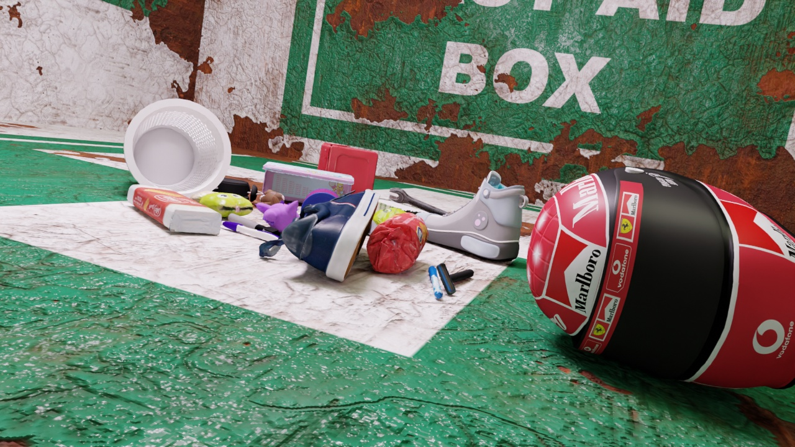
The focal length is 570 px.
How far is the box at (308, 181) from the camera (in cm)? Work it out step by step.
Edges: (264, 178), (351, 192)
True size ≈ 20.8 cm
Apparent size = sqrt((351 - 264)^2 + (192 - 178)^2) = 88 px
Depth = focal length * true size / apparent size = 570 * 20.8 / 88 = 134.7 cm
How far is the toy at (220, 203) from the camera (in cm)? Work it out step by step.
Edges: (195, 199), (252, 204)
True size ≈ 10.4 cm
Apparent size = sqrt((252 - 195)^2 + (204 - 199)^2) = 57 px
Depth = focal length * true size / apparent size = 570 * 10.4 / 57 = 104.0 cm
